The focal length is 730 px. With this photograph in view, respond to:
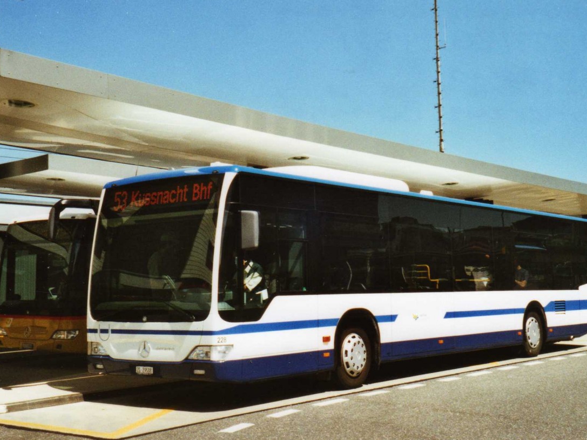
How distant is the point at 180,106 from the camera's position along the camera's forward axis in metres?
13.2

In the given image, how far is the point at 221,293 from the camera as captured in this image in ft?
28.3

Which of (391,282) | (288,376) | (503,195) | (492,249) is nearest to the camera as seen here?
(288,376)

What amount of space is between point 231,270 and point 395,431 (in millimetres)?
2709

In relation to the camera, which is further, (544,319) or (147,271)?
(544,319)

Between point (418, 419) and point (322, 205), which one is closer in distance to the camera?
point (418, 419)

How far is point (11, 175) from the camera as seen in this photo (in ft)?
64.3

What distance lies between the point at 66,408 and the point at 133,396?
139cm

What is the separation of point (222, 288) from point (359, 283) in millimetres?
2938

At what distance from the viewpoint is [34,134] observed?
15162 mm

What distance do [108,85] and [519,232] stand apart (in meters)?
8.88

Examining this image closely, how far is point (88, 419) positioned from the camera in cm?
841

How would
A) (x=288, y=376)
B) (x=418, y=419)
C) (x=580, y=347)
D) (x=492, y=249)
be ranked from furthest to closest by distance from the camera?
(x=580, y=347) → (x=492, y=249) → (x=288, y=376) → (x=418, y=419)

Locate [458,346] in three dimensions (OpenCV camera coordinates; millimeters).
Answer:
(2957, 2278, 13032)

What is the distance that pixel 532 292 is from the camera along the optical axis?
1549cm

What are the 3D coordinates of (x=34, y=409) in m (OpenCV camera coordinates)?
(-3.23, 2.37, 9.08)

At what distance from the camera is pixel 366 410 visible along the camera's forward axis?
8.70 m

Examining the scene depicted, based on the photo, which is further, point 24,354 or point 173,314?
point 24,354

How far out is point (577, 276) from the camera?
17190 millimetres

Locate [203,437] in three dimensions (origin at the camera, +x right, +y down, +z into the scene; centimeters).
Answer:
(-89, 216, 721)

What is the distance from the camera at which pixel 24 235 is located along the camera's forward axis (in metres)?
14.6

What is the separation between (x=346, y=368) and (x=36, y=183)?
13253mm

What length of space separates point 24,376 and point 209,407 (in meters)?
4.72
